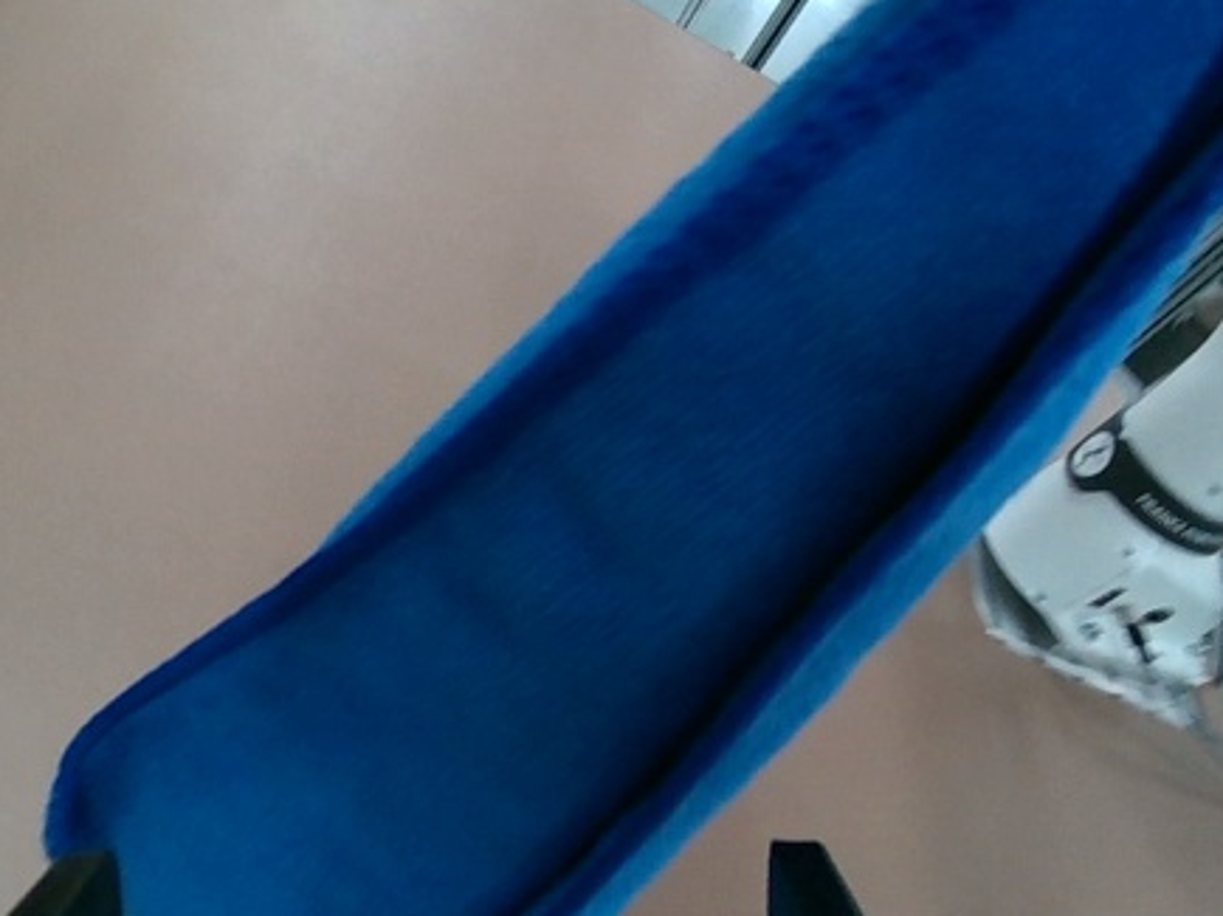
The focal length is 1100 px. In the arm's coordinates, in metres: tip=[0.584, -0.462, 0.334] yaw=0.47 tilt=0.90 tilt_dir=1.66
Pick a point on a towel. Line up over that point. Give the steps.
Towel: at (387, 796)
Where the gripper would land: (450, 867)
Offset right in the image ≈ -0.012 m
Offset up in the image ≈ 0.007 m
Image right, in the arm's axes = (cos(yaw), sin(yaw)) = (cos(0.47), sin(0.47)) = (0.892, 0.453)
Image up, in the arm's axes = (-sin(yaw), cos(yaw)) = (-0.453, 0.892)
Move = offset right × image right + offset up × image up = -0.012 × (0.892, 0.453) + 0.007 × (-0.453, 0.892) = (-0.014, 0.001) m
Target = tip + move = (0.584, -0.462) + (-0.014, 0.001) = (0.570, -0.461) m
Length of the move = √((-0.014)² + 0.001²) = 0.014 m
Lined up to begin with (within 0.02 m)? 0.014 < 0.02, so yes
